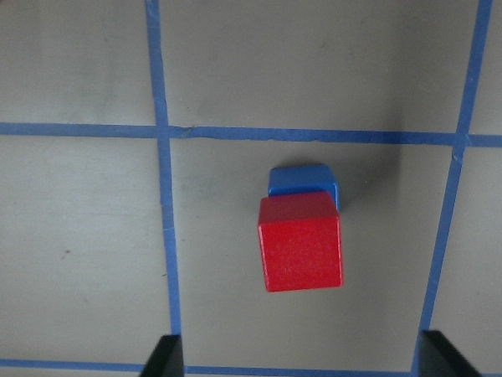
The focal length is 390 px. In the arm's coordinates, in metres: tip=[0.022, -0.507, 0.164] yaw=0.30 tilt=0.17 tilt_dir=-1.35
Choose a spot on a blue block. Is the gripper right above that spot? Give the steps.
Blue block: at (316, 178)
Spot straight below the gripper: (291, 261)
Error right in the picture ≈ 0.021 m
Error up in the picture ≈ 0.040 m
Picture right, in the arm's axes = (cos(yaw), sin(yaw)) = (cos(0.30), sin(0.30)) = (0.955, 0.296)
Picture up, in the arm's axes = (-sin(yaw), cos(yaw)) = (-0.296, 0.955)
Move = error right × picture right + error up × picture up = 0.021 × (0.955, 0.296) + 0.040 × (-0.296, 0.955) = (0.008, 0.044) m
New position = tip + move = (0.022, -0.507) + (0.008, 0.044) = (0.030, -0.463) m
Length of the move = √(0.008² + 0.044²) = 0.045 m
Lined up (within 0.02 m)? 0.045 ≥ 0.02, so no
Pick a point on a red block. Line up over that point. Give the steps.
Red block: at (298, 224)
Spot straight below the gripper: (291, 261)
Error right in the picture ≈ 0.003 m
Error up in the picture ≈ 0.024 m
Picture right, in the arm's axes = (cos(yaw), sin(yaw)) = (cos(0.30), sin(0.30)) = (0.955, 0.296)
Picture up, in the arm's axes = (-sin(yaw), cos(yaw)) = (-0.296, 0.955)
Move = error right × picture right + error up × picture up = 0.003 × (0.955, 0.296) + 0.024 × (-0.296, 0.955) = (-0.004, 0.024) m
New position = tip + move = (0.022, -0.507) + (-0.004, 0.024) = (0.018, -0.483) m
Length of the move = √((-0.004)² + 0.024²) = 0.024 m
Lined up before moving (within 0.02 m)? 0.024 ≥ 0.02, so no
